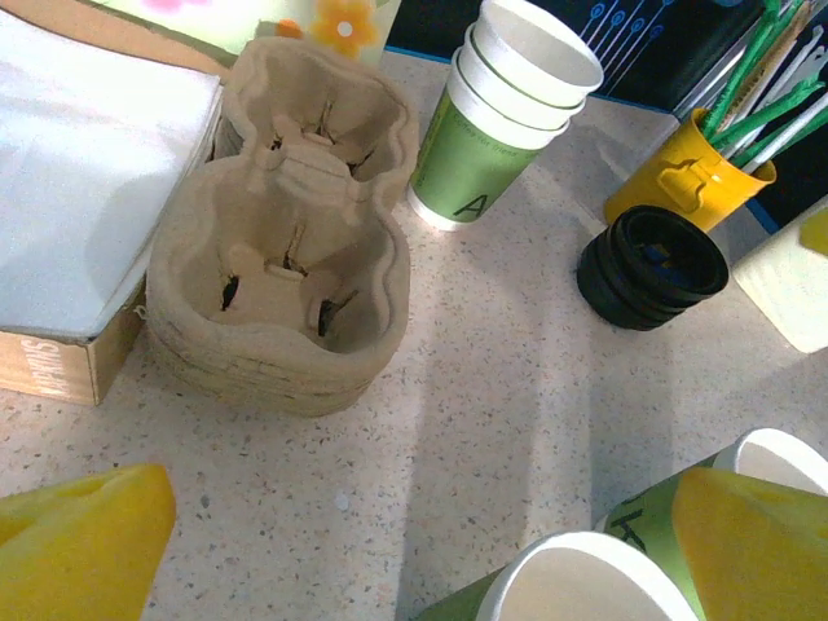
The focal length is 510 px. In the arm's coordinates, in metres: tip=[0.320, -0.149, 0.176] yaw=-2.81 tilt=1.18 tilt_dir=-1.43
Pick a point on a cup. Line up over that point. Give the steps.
Cup: pixel (688, 180)
Spot straight below the gripper: (260, 607)
Offset right in the image ≈ 0.281 m
Offset up in the image ≈ 0.322 m
Image right, in the arm's axes = (cos(yaw), sin(yaw)) = (cos(-2.81), sin(-2.81)) = (-0.946, -0.326)
Image up, in the arm's axes = (-sin(yaw), cos(yaw)) = (0.326, -0.946)
Move = offset right * image right + offset up * image up = 0.281 * (-0.946, -0.326) + 0.322 * (0.326, -0.946) = (-0.161, -0.396) m
Goal = tip + move = (0.320, -0.149) + (-0.161, -0.396) = (0.159, -0.545) m
Distance to move = sqrt((-0.161)^2 + (-0.396)^2) = 0.427 m
Lined up to begin with (within 0.02 m)? 0.427 >= 0.02, so no
